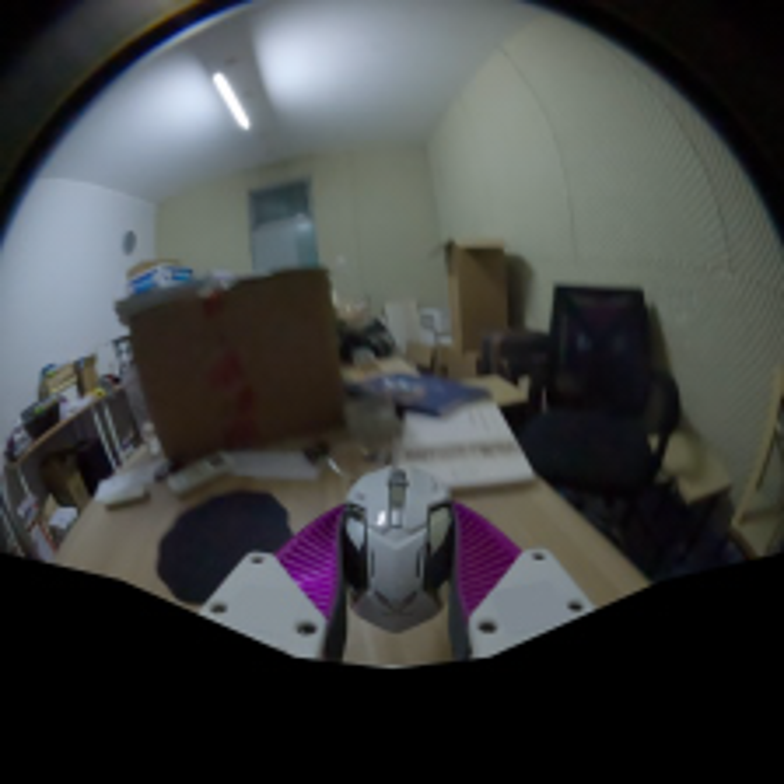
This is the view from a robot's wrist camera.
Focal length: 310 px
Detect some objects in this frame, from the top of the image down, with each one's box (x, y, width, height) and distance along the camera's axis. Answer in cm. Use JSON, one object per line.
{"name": "brown cardboard box", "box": [444, 242, 64, 112], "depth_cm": 196.8}
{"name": "brown cardboard box", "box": [130, 270, 213, 192], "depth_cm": 51.6}
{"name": "black office chair", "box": [522, 287, 157, 238], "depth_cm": 95.6}
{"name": "brown cardboard box", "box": [434, 346, 46, 36], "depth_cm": 239.9}
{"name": "open white book", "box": [396, 402, 140, 88], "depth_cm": 43.6}
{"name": "black round mouse pad", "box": [158, 494, 132, 112], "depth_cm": 29.9}

